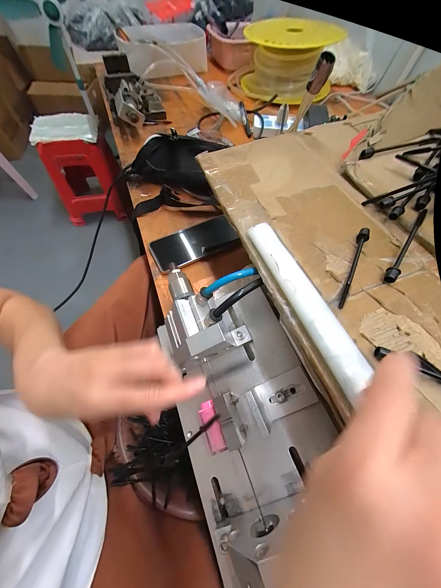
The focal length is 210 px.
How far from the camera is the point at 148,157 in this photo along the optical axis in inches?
17.26

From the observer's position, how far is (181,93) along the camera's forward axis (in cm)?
67.6

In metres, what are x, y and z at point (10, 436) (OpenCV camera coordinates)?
(-0.261, 0.177, 0.260)

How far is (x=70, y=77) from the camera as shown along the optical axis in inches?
61.18

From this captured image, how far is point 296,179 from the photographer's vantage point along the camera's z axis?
274 mm

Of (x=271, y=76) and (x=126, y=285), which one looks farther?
(x=271, y=76)

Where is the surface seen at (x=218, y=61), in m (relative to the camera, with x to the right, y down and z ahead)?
(-0.009, -0.867, 0.780)

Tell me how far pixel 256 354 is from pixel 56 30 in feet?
7.334

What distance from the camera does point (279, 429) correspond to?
0.219 m

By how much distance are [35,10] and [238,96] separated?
5.256 feet

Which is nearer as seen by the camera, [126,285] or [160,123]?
[126,285]

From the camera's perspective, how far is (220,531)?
196 millimetres

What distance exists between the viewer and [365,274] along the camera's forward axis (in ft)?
0.666

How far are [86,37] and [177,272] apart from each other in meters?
1.362

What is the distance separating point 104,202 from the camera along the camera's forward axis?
1.362 metres

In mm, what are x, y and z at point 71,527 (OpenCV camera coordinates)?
(-186, 292, 262)

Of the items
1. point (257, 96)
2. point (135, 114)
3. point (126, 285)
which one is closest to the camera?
point (126, 285)

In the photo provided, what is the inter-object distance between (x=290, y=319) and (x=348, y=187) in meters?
0.206

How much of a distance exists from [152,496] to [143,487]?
21 millimetres

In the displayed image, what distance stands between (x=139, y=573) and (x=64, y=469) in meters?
0.177

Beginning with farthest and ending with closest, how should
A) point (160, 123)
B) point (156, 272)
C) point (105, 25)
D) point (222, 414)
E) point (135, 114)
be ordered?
point (105, 25)
point (160, 123)
point (135, 114)
point (156, 272)
point (222, 414)

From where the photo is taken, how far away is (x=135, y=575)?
0.279 m

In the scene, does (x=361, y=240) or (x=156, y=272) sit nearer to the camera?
(x=361, y=240)
